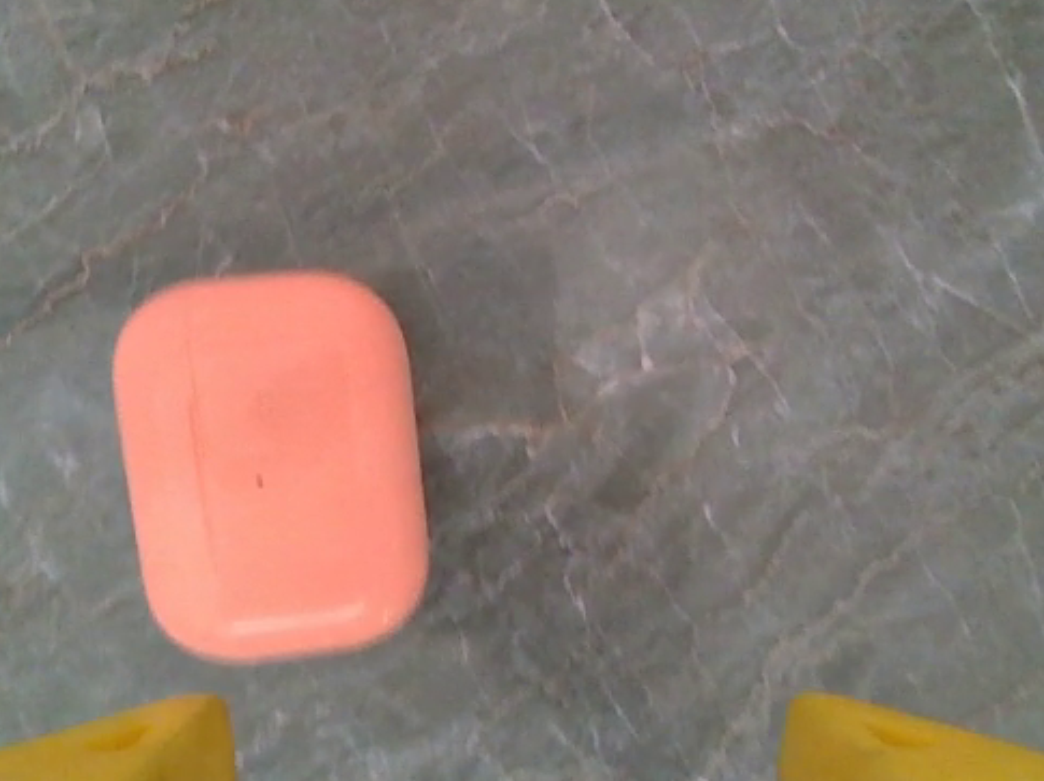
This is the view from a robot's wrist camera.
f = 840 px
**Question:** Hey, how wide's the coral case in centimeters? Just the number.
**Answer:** 4.4

